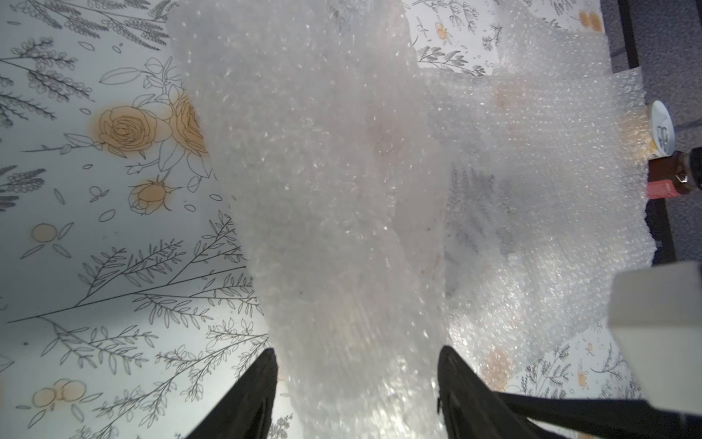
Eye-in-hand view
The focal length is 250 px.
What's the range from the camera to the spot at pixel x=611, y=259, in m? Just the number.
0.318
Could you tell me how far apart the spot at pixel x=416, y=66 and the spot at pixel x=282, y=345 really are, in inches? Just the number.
10.2
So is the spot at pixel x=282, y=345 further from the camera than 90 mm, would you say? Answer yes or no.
Yes.
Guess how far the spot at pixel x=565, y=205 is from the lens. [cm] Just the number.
30.0
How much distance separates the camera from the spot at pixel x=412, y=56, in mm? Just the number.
243
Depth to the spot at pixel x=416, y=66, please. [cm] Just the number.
24.5
